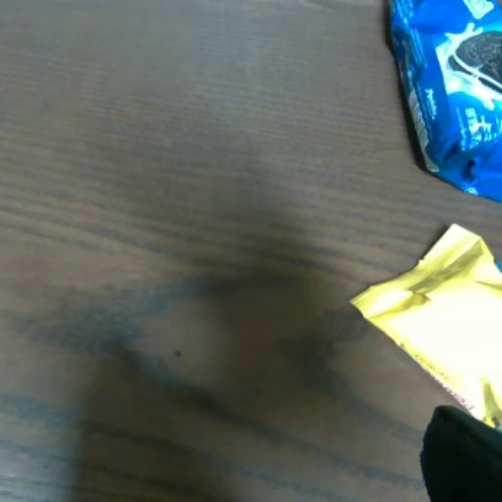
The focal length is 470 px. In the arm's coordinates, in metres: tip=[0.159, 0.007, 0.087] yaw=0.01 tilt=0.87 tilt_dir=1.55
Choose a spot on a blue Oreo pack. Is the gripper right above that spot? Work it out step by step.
Blue Oreo pack: at (450, 31)
Where the gripper would land: (189, 450)
Error right in the image ~ 0.125 m
Error up in the image ~ 0.196 m
Image right, in the arm's axes = (cos(yaw), sin(yaw)) = (cos(0.01), sin(0.01)) = (1.000, 0.010)
Image up, in the arm's axes = (-sin(yaw), cos(yaw)) = (-0.010, 1.000)
Move = error right * image right + error up * image up = 0.125 * (1.000, 0.010) + 0.196 * (-0.010, 1.000) = (0.123, 0.197) m
Target = tip + move = (0.159, 0.007) + (0.123, 0.197) = (0.282, 0.204) m
Length of the move = sqrt(0.123**2 + 0.197**2) = 0.232 m
Lined up (within 0.02 m)? 0.232 >= 0.02, so no
